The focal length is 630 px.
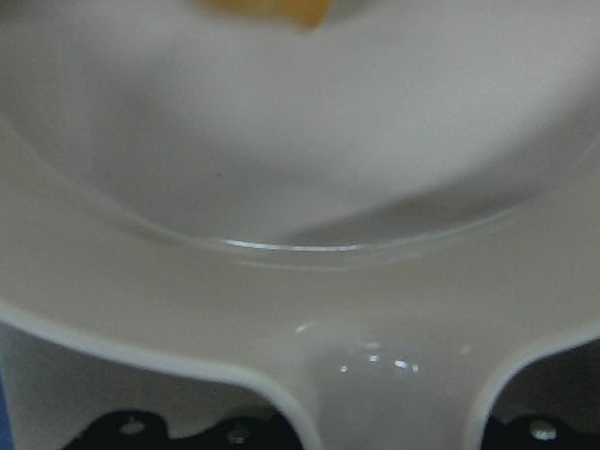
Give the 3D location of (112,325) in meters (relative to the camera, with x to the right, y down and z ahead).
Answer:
(-0.037, 0.020, 0.124)

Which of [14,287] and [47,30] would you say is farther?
[47,30]

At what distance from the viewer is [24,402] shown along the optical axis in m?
0.167

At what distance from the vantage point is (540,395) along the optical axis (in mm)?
161

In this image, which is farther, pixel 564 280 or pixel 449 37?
pixel 449 37

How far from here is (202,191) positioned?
152mm

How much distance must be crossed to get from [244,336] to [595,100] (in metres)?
0.108

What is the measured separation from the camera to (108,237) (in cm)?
14.5

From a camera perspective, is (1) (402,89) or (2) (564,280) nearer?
(2) (564,280)

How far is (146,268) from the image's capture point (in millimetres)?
142

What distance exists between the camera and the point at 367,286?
0.141 m

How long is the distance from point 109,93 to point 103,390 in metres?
0.075

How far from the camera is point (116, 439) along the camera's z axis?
0.102m

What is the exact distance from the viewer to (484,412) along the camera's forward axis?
10.9 cm

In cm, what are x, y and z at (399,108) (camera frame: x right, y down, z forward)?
(2.5, -2.9, 15.6)

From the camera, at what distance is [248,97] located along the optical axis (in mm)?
151

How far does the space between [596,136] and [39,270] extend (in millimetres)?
137

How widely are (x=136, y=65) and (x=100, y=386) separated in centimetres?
8.2

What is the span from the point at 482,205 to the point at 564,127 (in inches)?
1.15

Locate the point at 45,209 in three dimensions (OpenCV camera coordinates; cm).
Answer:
(-5.7, -0.3, 14.2)

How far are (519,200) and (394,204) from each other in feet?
0.109
